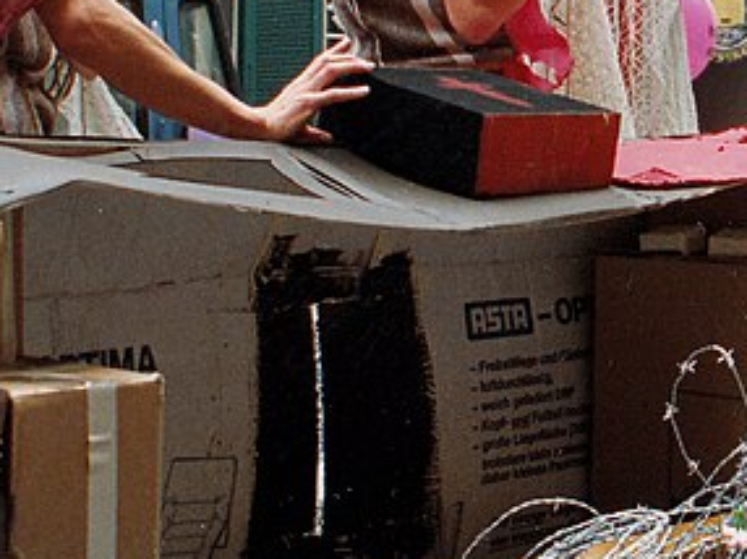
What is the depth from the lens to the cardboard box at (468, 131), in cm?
224.6
